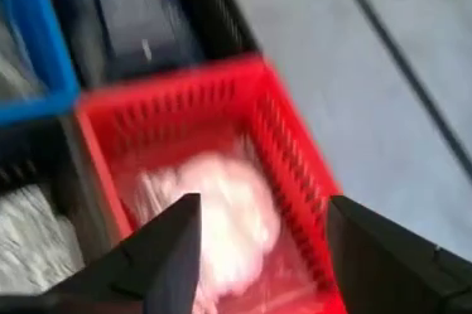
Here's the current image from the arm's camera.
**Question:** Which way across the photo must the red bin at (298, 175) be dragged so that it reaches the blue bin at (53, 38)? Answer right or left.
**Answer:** Left

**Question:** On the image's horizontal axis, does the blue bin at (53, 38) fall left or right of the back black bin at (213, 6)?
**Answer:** Left

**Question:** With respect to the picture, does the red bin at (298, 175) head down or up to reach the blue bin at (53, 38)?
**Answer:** Up

